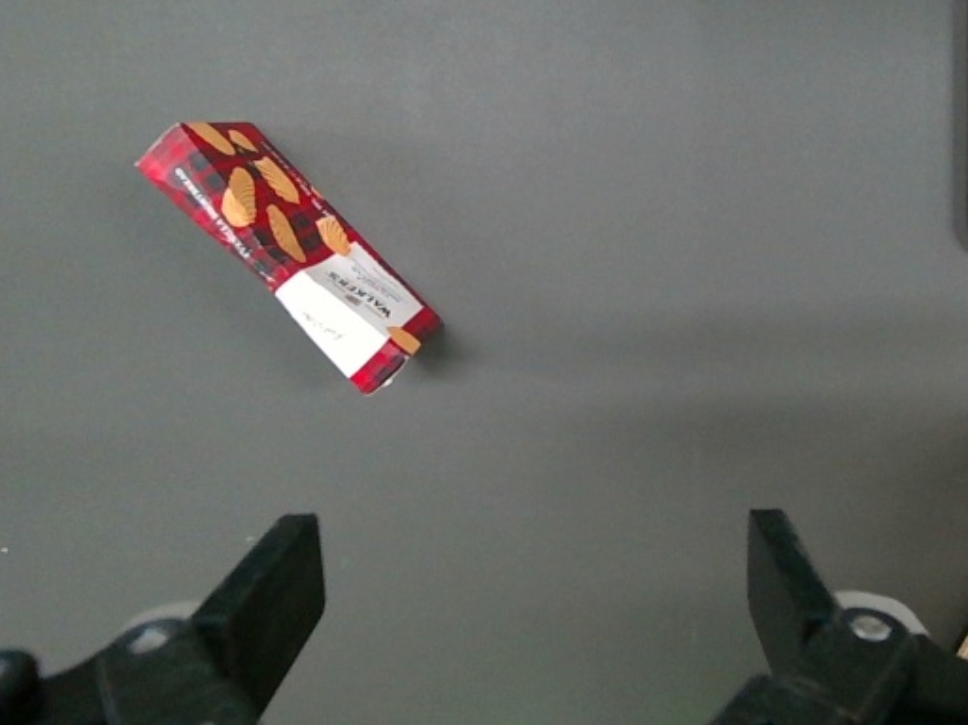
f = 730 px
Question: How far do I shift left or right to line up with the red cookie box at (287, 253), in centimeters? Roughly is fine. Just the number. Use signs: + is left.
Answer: 18

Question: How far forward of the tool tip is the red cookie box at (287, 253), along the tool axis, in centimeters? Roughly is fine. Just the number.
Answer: 33

